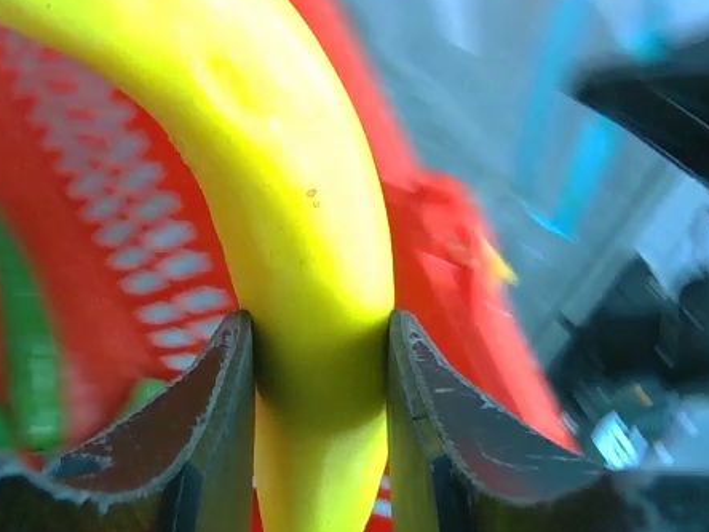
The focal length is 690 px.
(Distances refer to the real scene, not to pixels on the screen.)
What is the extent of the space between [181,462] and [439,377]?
0.142 feet

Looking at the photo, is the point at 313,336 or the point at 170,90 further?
the point at 313,336

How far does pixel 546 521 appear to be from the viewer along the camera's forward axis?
43mm

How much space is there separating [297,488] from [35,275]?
0.864 feet

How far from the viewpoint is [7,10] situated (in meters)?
0.103

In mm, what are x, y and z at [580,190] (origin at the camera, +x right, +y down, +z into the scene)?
(200, -67, 617)

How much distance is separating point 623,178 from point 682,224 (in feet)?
0.300

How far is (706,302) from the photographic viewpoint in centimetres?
48.7

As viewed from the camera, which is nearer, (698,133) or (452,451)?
(452,451)

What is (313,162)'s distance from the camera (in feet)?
0.387

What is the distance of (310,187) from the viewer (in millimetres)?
119

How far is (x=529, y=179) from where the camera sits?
584mm

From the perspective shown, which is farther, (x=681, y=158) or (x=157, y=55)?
(x=681, y=158)

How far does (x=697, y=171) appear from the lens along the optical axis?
12.74 inches

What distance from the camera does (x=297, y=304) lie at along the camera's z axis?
0.127 m

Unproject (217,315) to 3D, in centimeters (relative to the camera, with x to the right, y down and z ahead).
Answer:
(-6.2, 2.2, 31.0)

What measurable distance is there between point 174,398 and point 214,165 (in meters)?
0.042

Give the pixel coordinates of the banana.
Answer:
(283, 170)
